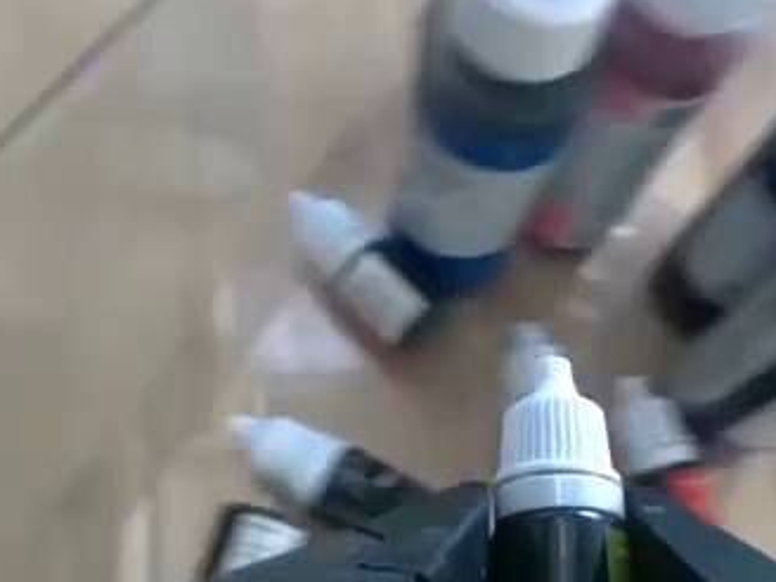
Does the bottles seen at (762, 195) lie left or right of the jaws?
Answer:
Right.
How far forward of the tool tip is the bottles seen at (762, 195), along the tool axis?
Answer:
2.9 inches.
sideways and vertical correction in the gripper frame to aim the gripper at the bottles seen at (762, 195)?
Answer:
1.9 inches right, 1.4 inches up.
